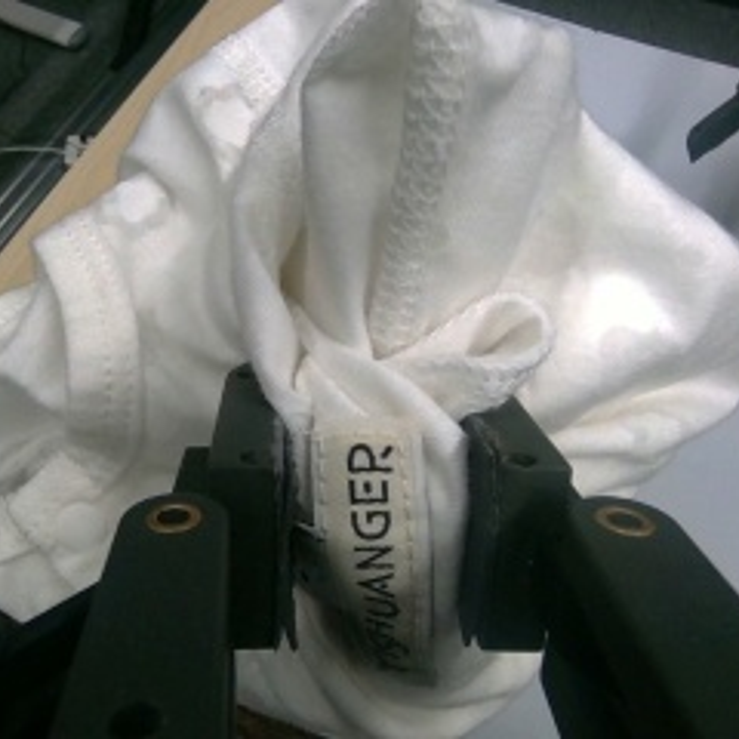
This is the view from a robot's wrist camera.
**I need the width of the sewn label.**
1.4 centimeters.

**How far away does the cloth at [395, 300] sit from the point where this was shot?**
9.6 centimeters.

